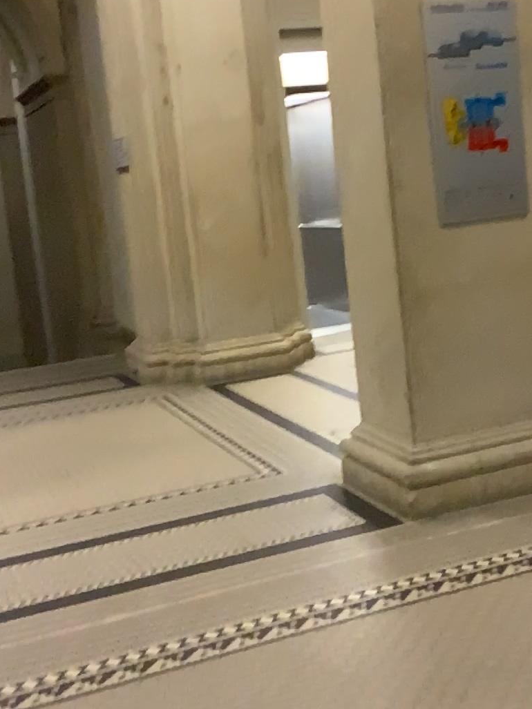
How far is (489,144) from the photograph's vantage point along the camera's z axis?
4469mm

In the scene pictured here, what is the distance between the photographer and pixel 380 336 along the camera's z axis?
4.56 meters

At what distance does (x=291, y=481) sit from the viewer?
4982mm

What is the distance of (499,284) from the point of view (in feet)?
15.0

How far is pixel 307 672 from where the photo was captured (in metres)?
3.25

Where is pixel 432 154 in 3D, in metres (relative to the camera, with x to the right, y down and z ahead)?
(0.67, -0.81, 4.38)

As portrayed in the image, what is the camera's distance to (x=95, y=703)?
3221 millimetres

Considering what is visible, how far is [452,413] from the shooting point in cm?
455

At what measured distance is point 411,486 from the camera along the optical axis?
4.54m

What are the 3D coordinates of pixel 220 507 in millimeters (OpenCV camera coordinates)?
(-196, 655, 4824)

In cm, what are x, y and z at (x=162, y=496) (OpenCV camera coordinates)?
(-46, 63, 501)

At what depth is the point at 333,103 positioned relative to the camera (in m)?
4.63
